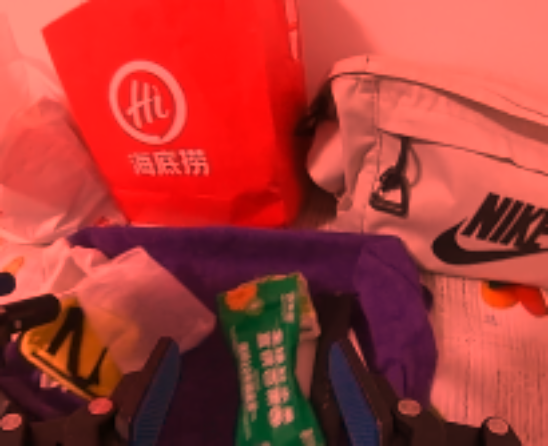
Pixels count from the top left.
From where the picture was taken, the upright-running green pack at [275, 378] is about 6.7 in away.
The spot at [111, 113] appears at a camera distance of 10.8 in.
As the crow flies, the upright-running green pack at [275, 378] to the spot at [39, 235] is 14.3 in.
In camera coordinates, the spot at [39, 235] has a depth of 13.4 in.
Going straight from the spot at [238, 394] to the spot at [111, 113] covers 11.0 in.
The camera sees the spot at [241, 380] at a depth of 6.9 in.
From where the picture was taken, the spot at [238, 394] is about 8.0 in away.
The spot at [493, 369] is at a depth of 7.6 in.
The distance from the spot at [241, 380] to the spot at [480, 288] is 9.3 in.
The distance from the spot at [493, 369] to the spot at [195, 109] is 12.9 in.
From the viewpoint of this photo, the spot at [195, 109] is 9.9 in away.
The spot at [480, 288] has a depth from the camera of 10.0 in.
